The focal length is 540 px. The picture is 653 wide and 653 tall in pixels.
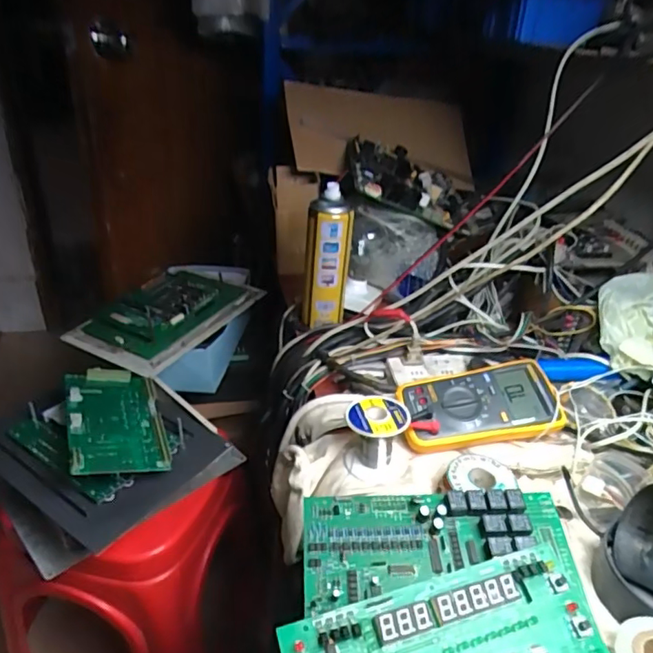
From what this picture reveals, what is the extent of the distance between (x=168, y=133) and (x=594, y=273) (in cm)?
89.8

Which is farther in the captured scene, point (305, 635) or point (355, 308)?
point (355, 308)

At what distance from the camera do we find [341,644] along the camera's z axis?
0.36m

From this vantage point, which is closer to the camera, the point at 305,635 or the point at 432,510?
the point at 305,635

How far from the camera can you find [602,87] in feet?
2.11

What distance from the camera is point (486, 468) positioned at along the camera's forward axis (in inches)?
21.12

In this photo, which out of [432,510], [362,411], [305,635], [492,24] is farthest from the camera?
[492,24]

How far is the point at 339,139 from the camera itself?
0.99 metres

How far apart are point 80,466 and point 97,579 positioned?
0.611ft

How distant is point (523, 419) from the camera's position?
0.59 meters

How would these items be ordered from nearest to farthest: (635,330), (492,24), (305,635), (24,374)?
(305,635) < (635,330) < (492,24) < (24,374)

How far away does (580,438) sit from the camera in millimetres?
586

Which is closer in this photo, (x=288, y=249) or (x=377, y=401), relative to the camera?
(x=377, y=401)

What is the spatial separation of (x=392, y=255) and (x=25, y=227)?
131.0 centimetres

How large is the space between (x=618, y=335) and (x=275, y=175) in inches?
24.72

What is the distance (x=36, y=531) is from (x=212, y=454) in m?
0.24

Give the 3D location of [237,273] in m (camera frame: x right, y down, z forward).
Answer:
(-0.186, -0.110, 1.124)

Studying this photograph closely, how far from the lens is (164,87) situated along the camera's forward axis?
3.577ft

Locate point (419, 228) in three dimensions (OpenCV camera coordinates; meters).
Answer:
(0.152, -0.160, 0.878)

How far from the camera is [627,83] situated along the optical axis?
635 mm

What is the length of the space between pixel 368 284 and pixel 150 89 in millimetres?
591

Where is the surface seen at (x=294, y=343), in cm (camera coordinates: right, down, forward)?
(-4.7, 2.5, 79.7)

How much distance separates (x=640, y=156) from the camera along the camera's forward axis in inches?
22.16
